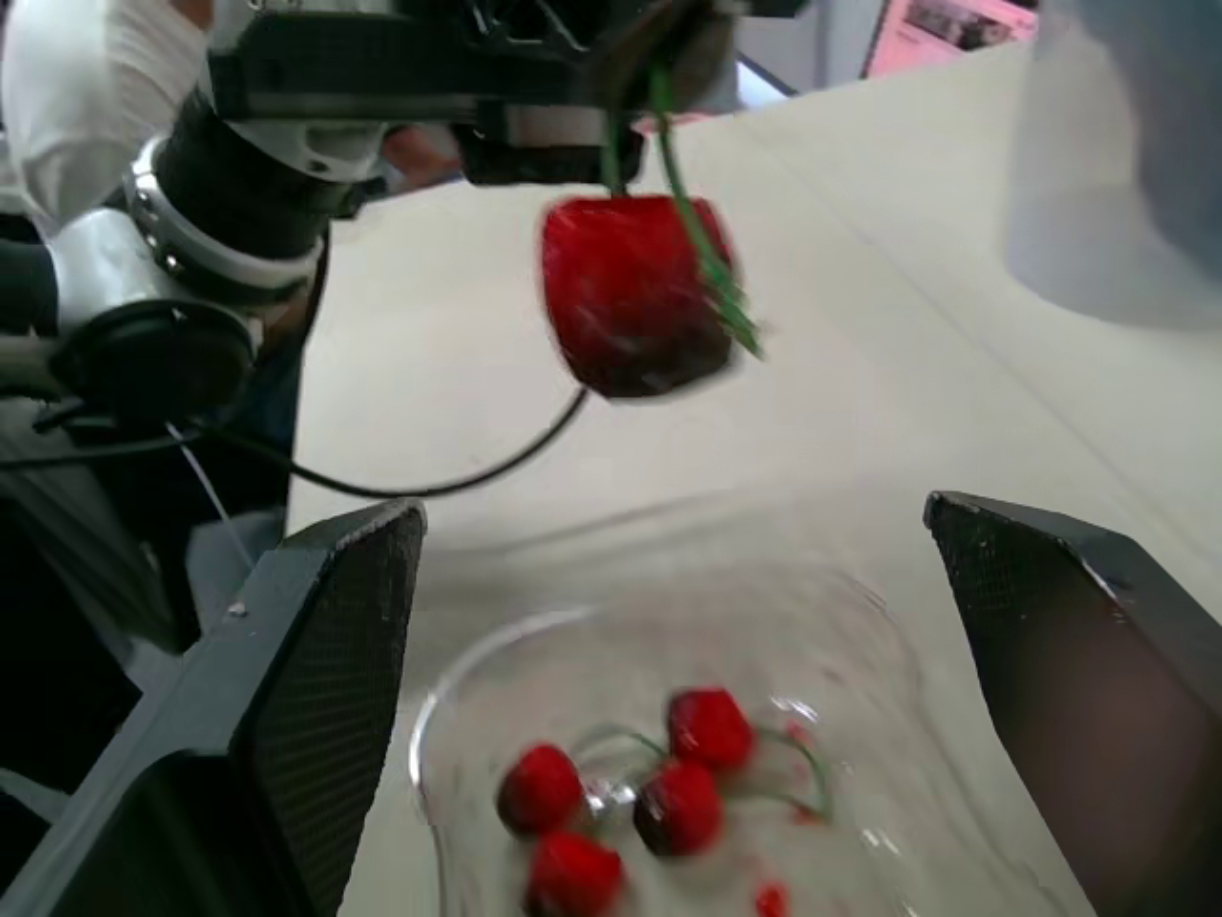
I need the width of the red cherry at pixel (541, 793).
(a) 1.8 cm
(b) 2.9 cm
(b) 2.9 cm
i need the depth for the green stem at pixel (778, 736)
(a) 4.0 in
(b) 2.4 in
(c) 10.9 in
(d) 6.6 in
(c) 10.9 in
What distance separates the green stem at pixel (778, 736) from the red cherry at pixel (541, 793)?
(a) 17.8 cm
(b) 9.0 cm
(b) 9.0 cm
